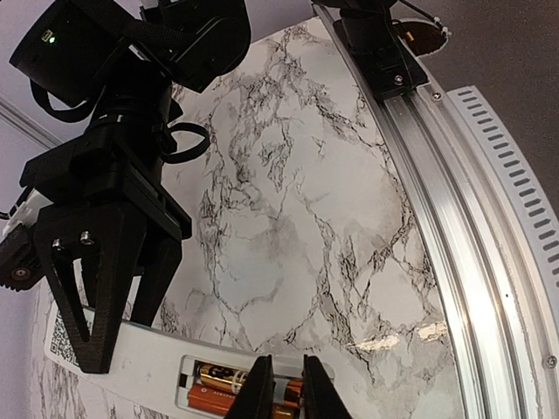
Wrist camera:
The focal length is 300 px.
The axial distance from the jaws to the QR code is 1.0 cm.
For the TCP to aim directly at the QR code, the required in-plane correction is 11.6 cm to the left and 2.1 cm down.
